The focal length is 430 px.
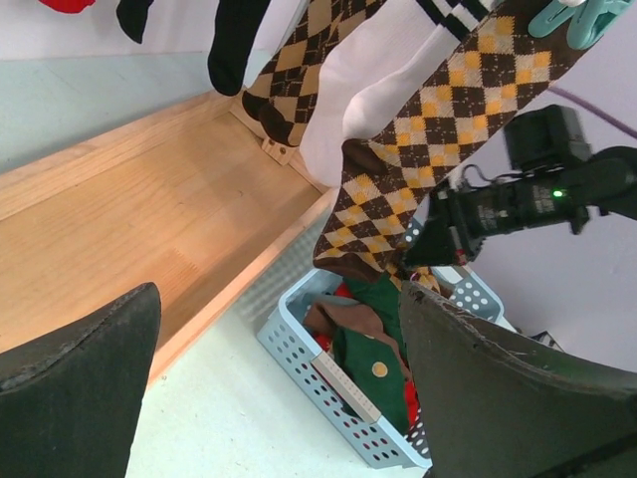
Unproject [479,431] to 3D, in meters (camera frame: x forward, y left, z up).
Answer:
(0.091, -0.033, -0.040)

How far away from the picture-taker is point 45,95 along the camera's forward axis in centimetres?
51.6

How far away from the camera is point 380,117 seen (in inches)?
14.26

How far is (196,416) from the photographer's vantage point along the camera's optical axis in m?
0.394

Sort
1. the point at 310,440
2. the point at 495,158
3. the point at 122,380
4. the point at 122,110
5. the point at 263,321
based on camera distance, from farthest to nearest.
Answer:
the point at 495,158
the point at 122,110
the point at 263,321
the point at 310,440
the point at 122,380

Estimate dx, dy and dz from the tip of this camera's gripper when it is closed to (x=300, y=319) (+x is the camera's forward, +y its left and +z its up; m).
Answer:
(0.361, 0.009, -0.077)

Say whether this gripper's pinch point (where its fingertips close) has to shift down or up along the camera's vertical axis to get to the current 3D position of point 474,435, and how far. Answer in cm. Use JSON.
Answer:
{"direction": "down", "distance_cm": 2.4}

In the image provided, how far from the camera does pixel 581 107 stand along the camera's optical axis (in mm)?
633

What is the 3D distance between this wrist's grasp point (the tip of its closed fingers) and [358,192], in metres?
0.261

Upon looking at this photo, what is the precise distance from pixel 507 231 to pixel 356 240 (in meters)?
0.177

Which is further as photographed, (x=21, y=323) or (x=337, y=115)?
(x=337, y=115)

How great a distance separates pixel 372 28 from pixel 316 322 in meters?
0.303

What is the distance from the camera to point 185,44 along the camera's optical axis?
2.311ft

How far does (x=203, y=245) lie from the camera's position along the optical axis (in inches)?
19.75

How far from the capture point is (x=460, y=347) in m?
0.100

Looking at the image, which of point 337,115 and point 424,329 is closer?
point 424,329

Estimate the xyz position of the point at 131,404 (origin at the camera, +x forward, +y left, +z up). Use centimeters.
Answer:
(11.6, 5.3, -4.7)

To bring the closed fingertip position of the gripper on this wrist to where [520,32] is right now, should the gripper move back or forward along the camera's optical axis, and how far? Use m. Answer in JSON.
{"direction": "forward", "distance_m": 0.147}

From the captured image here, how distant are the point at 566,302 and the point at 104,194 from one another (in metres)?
0.717

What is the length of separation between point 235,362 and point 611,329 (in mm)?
604

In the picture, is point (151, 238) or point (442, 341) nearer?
point (442, 341)

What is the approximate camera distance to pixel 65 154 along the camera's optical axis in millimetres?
421

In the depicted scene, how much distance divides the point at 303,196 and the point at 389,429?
0.356 metres

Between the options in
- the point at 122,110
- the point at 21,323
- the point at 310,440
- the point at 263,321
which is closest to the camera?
the point at 21,323

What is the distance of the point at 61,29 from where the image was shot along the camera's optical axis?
21.14 inches

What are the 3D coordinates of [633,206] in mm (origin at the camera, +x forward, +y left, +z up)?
(390, -271, 28)

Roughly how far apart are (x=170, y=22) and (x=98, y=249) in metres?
0.413
